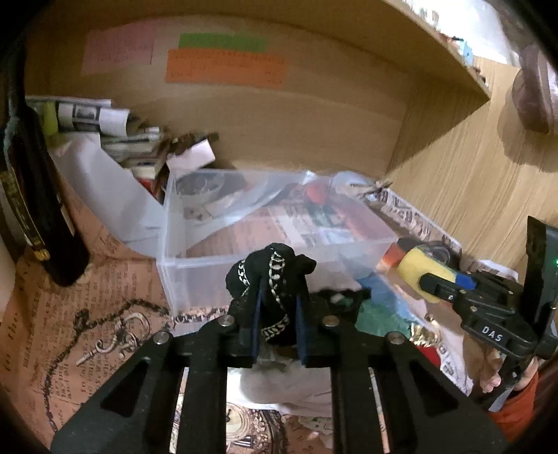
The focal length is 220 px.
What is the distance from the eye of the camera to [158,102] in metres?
0.275

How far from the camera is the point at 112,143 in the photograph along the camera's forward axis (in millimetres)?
193

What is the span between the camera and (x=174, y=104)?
0.288m

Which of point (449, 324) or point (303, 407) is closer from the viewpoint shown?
point (303, 407)

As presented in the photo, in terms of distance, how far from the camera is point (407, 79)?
35.1 centimetres

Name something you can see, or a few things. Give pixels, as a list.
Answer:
- clear plastic bin [181,251]

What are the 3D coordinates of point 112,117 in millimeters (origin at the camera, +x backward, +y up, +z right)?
(-168, 125, -194)

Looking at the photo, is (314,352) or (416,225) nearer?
(314,352)

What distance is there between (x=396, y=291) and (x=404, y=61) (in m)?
0.424

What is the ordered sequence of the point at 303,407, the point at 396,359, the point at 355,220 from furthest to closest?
the point at 355,220
the point at 303,407
the point at 396,359

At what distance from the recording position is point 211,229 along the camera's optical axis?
0.942 feet

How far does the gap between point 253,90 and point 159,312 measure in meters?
0.356

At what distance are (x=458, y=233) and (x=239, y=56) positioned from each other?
519 mm

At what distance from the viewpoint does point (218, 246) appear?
267 millimetres

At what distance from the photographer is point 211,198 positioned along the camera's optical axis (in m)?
0.309

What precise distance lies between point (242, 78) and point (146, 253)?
12.12 inches

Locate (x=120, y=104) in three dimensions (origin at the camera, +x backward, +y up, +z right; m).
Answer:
(-0.247, 0.207, -0.272)

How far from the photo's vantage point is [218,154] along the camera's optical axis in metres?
0.371
